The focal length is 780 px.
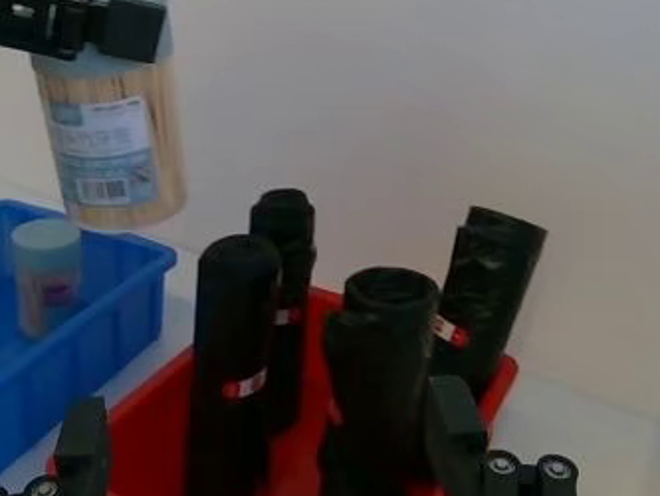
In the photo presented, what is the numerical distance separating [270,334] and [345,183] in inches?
9.45

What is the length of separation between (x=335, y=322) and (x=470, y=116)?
0.802 ft

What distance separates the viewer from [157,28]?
0.766ft

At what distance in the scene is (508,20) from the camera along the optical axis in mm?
518

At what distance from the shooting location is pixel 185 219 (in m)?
0.725

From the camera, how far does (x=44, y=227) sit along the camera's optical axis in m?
0.553

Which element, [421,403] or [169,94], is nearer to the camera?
[169,94]

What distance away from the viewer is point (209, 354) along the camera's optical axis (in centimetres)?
40.1

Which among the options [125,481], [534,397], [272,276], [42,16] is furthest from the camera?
[534,397]

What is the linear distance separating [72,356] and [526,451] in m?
0.301

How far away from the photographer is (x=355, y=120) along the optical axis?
23.66 inches

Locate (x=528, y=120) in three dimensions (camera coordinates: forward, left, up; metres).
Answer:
(0.541, -0.134, 0.088)

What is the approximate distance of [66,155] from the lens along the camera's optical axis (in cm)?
25.9

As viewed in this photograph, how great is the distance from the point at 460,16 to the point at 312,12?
0.377ft

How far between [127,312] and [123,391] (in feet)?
0.178

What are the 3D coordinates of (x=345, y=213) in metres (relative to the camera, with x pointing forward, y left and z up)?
(0.640, -0.012, 0.029)

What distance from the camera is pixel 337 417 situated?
0.403 metres

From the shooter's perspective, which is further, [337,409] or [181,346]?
[181,346]

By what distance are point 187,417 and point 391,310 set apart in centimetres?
14.1

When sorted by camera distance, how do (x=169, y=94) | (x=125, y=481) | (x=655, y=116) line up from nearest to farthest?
1. (x=169, y=94)
2. (x=125, y=481)
3. (x=655, y=116)

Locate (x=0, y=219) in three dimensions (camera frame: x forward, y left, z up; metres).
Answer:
(0.609, 0.266, 0.022)

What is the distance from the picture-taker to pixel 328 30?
580mm

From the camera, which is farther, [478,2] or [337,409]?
[478,2]
